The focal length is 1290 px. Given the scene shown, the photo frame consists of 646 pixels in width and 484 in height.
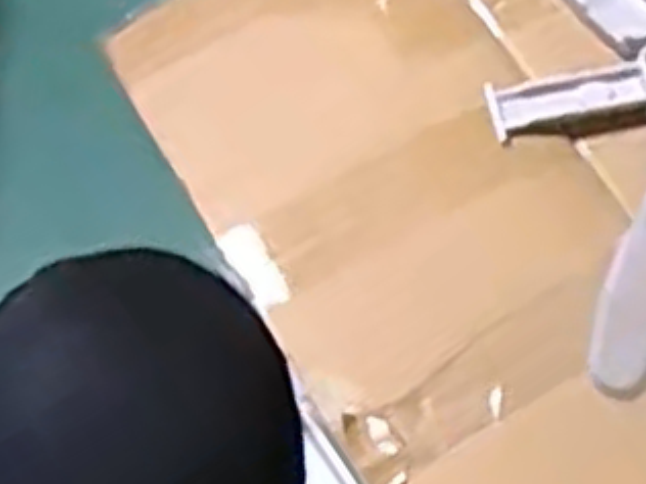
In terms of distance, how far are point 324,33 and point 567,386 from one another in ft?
0.493

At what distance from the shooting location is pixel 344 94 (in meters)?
0.438

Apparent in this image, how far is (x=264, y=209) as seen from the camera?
0.423 meters

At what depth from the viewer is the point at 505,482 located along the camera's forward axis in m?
0.380

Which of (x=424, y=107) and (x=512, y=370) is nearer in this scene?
(x=512, y=370)

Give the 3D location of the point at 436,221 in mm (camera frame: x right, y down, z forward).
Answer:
(37, -7, 414)

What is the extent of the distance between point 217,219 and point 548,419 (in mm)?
127

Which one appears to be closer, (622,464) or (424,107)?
(622,464)

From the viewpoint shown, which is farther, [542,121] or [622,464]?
[542,121]

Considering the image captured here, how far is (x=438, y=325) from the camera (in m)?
0.399

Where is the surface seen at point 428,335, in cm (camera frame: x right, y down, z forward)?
(3.3, 2.9, 39.8)

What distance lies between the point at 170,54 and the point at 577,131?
145 mm

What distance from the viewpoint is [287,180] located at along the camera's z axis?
42.5 cm

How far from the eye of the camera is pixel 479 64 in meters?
0.441

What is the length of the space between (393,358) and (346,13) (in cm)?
13.0

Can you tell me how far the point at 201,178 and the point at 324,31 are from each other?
6.8cm

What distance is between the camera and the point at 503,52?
44.3 cm

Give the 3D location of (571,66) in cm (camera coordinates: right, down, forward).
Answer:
(8.5, -6.0, 43.7)

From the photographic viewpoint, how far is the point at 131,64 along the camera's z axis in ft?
1.510

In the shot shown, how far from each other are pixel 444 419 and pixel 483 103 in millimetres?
111

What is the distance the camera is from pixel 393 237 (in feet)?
1.349
